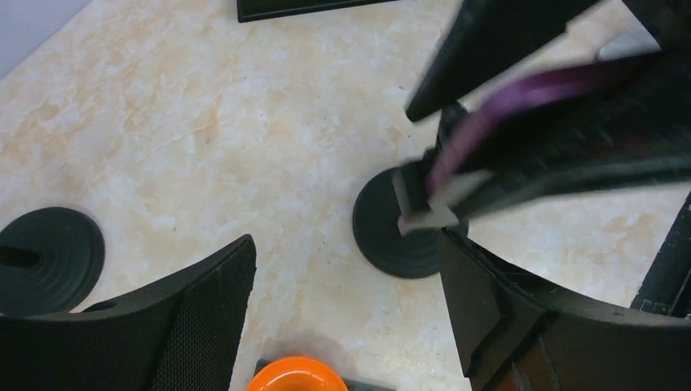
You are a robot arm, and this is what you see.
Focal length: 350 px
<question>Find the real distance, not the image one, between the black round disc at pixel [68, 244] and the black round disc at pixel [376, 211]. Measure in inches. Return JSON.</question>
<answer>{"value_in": 12.0}</answer>
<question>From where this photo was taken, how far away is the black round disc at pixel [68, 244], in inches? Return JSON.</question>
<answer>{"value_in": 13.5}</answer>
